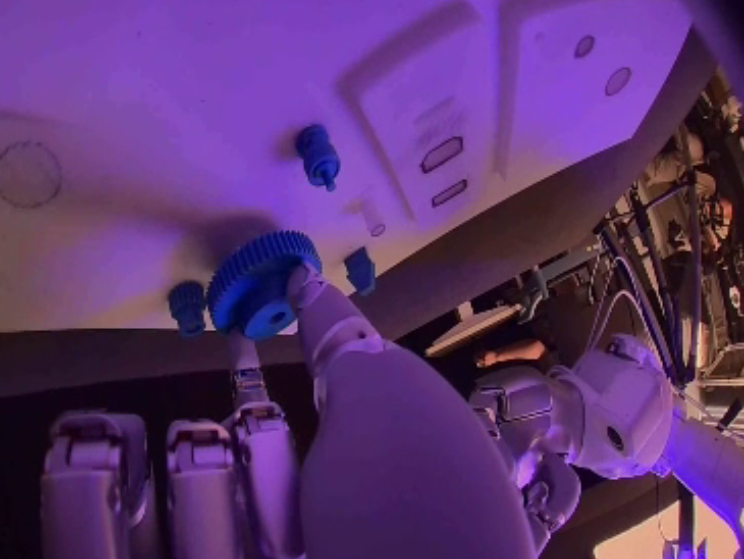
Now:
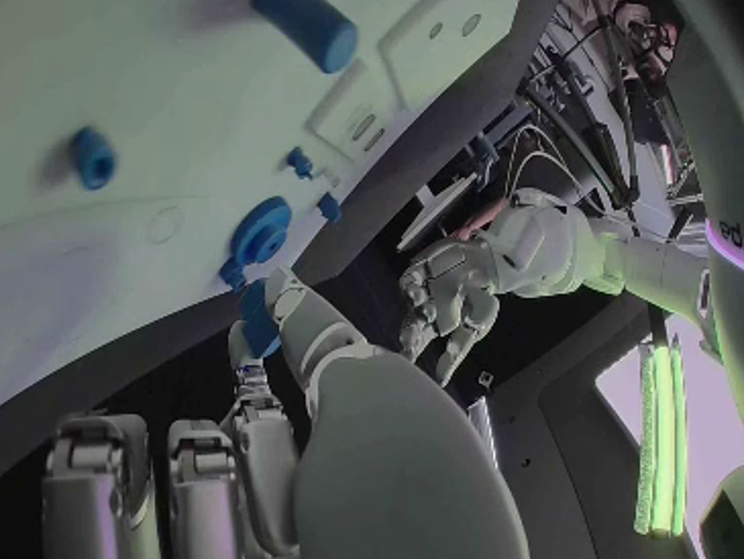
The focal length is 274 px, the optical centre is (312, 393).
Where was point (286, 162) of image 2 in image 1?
[294, 143]
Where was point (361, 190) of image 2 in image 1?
[410, 267]
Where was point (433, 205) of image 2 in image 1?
[470, 322]
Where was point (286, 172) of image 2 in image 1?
[290, 166]
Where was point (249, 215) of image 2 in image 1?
[218, 219]
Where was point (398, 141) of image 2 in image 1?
[472, 221]
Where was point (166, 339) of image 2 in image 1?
[98, 355]
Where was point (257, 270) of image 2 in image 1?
hidden
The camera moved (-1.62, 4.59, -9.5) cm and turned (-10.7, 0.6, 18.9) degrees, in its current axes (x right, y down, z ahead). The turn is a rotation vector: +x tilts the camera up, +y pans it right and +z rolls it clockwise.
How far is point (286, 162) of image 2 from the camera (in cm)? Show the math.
Same point in image 1: (294, 143)
Lens distortion: too large to triangulate
Depth by eye ~ 17.2 cm
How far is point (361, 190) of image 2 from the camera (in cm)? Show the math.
Same point in image 1: (410, 267)
Lens distortion: too large to triangulate
Depth by eye ~ 33.6 cm
